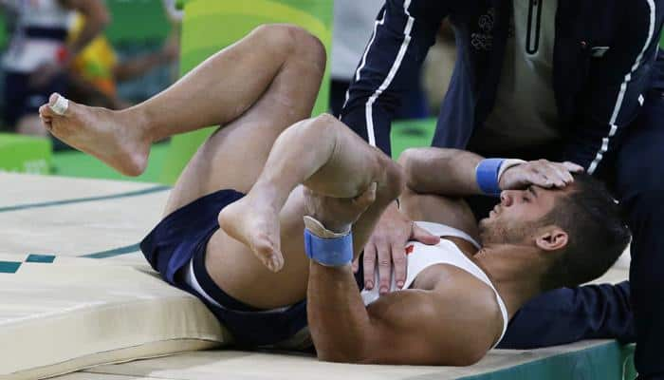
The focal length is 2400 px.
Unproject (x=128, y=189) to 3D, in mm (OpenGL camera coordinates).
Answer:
(-656, 2, -7742)

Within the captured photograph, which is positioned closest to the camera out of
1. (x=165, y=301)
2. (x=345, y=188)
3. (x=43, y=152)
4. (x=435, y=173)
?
(x=345, y=188)

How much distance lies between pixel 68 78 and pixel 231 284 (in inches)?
400

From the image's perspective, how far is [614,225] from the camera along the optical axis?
15.4 feet

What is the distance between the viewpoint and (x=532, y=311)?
5.18 meters

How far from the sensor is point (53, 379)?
3.93 meters

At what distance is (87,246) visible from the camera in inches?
220

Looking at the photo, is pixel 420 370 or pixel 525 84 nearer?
pixel 420 370

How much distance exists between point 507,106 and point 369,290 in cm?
103

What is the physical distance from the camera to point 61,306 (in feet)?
13.4

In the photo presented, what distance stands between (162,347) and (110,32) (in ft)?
35.9

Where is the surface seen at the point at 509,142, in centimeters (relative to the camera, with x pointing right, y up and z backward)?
(41, 11, -554)

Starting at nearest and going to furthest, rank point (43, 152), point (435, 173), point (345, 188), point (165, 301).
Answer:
point (345, 188), point (165, 301), point (435, 173), point (43, 152)

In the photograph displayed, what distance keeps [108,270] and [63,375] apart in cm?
79

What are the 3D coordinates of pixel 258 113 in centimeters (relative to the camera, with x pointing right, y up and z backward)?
(-15, 16, -506)

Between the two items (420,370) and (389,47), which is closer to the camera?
(420,370)

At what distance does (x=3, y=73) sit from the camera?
14.5m

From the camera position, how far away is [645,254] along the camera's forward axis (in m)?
4.76

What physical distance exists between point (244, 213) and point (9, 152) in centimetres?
721

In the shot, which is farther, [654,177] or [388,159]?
[654,177]

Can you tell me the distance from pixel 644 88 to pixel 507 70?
32cm

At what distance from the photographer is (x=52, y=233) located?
587cm

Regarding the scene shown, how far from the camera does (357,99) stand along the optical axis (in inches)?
199
